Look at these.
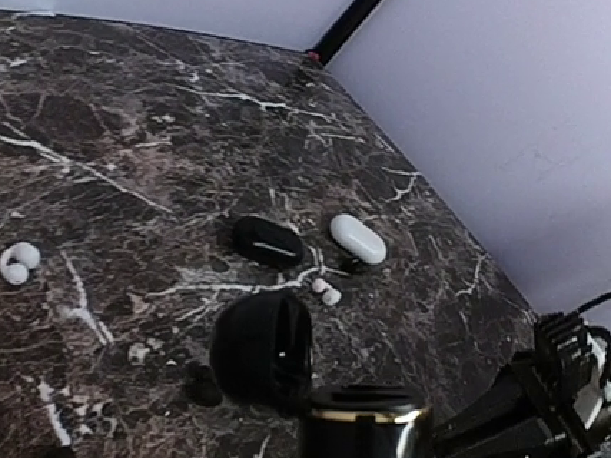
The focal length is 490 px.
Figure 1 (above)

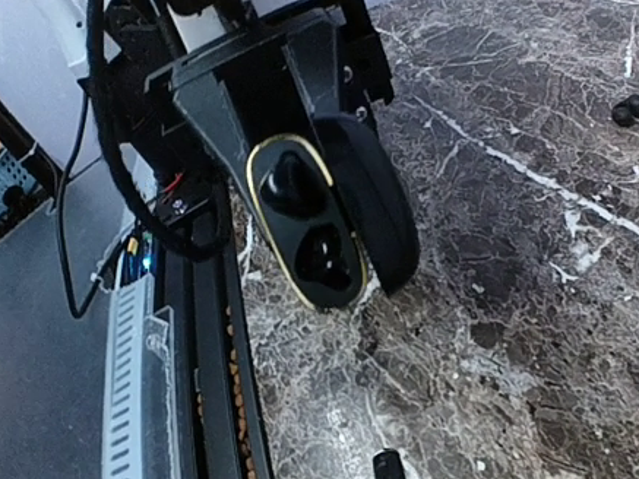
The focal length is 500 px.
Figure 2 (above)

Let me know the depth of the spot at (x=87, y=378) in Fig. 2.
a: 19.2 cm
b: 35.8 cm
b

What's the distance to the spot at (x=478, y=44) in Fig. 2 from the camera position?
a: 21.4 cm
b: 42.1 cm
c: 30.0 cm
b

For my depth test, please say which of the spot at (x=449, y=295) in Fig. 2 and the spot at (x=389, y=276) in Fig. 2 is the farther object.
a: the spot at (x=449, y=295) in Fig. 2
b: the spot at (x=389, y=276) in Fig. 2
a

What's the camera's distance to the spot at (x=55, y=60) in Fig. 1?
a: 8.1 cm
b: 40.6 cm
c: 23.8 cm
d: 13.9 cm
b

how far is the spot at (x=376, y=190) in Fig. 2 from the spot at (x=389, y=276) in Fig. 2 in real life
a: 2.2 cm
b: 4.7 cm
a

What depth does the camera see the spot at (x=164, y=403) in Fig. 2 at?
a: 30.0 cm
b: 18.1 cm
a

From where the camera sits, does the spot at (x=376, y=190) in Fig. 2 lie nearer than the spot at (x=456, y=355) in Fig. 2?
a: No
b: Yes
b

